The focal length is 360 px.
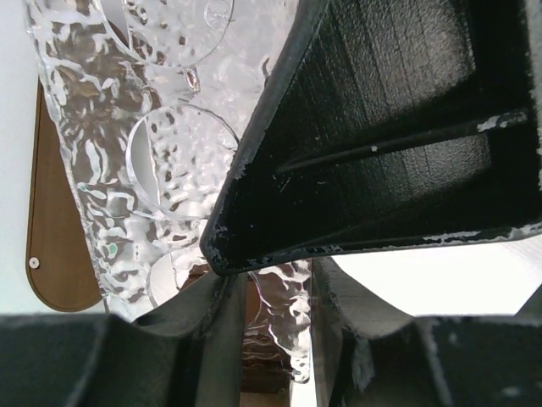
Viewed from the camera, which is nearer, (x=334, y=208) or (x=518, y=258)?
(x=334, y=208)

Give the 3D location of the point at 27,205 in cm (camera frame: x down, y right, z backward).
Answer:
(0.2, -27.8, -42.1)

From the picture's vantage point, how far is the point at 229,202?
0.087 metres

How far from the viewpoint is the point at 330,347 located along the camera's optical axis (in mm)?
73

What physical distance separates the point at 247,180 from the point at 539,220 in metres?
0.058

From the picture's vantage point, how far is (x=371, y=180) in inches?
3.04

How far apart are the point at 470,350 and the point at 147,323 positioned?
0.059 metres

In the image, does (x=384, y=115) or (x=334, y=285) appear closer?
(x=384, y=115)

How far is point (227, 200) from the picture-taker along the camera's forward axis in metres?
0.088

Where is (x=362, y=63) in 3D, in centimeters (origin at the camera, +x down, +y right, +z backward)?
(-2.6, 1.7, -6.8)

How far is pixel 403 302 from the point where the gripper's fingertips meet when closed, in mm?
235

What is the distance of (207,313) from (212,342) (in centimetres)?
1.2

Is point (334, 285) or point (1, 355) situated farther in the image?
point (334, 285)

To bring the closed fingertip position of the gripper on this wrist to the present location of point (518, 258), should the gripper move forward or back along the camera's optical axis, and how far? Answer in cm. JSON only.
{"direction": "forward", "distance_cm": 16.7}

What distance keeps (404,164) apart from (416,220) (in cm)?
1.3

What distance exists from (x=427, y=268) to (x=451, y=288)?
0.092 feet

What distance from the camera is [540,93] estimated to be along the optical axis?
56 mm

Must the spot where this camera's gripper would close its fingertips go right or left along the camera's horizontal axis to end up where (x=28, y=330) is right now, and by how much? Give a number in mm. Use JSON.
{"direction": "left", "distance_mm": 26}

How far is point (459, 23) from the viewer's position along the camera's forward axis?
2.47 inches

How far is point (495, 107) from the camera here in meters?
0.063

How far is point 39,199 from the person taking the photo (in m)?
0.387

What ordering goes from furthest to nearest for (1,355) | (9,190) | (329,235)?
(9,190) > (329,235) > (1,355)

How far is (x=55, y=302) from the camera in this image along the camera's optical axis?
1.252 feet

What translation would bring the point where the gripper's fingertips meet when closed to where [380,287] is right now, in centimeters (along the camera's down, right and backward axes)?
(6.1, 10.1, -19.1)

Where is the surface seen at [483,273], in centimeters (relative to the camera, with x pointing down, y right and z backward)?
(6.3, 19.3, -32.2)

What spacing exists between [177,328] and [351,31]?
0.062 m

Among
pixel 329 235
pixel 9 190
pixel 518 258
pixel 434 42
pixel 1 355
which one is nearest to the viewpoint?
pixel 1 355
